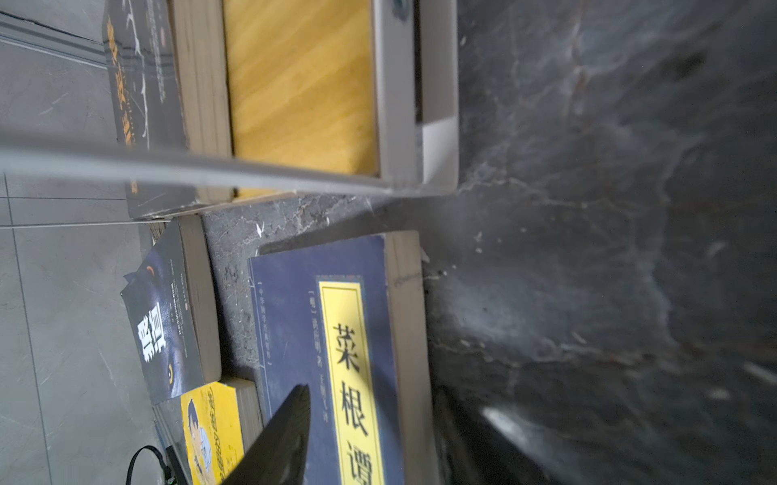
Comparing the yellow-spined book at pixel column 219, row 408 with the dark-covered book at pixel column 168, row 295, the fingertips are nearer to the yellow-spined book.
